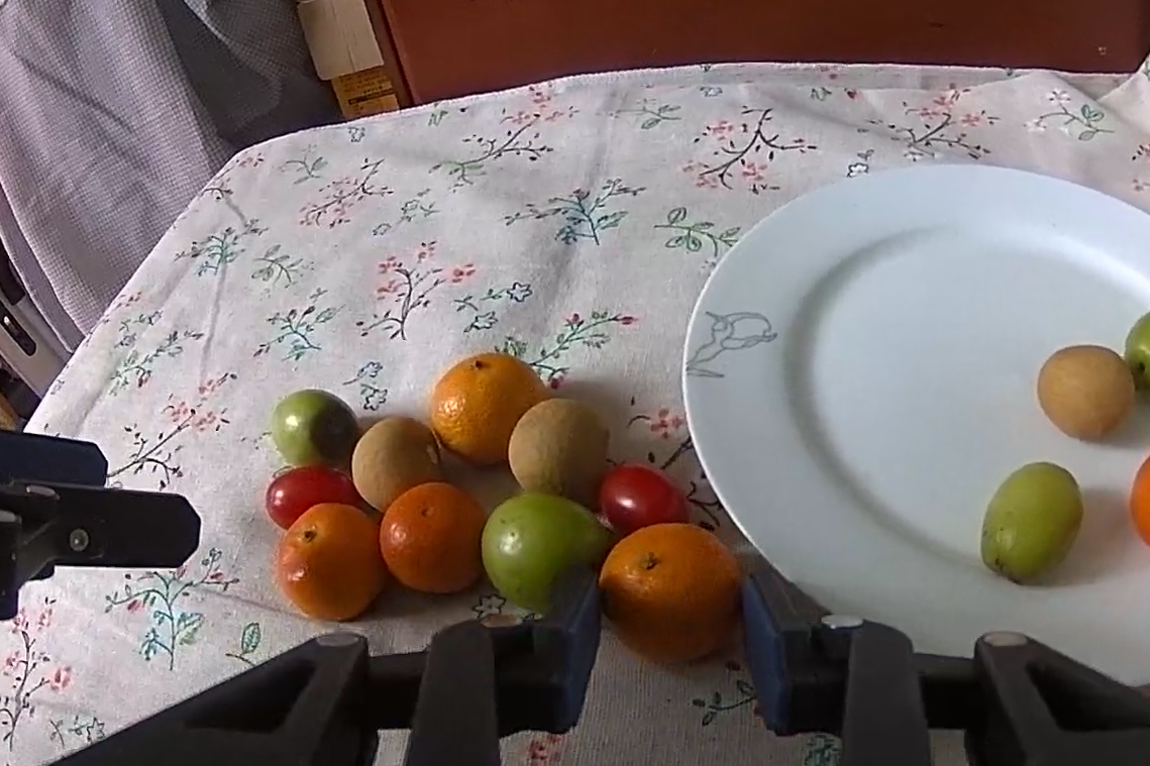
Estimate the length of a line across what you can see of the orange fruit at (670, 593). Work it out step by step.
Real size ≈ 2.8 cm
Edge pixels: (670, 524), (670, 663)
Size in the image = 663 - 524 = 139 px
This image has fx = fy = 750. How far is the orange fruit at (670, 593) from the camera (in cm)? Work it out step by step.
Distance = focal length · real size / size in the image = 750 · 2.8 / 139 = 15.1 cm
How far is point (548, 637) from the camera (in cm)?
10.5
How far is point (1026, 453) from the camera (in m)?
0.195
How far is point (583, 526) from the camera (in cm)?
17.9
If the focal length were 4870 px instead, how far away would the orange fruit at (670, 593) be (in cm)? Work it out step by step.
Distance = focal length · real size / size in the image = 4870 · 2.8 / 139 = 98.1 cm
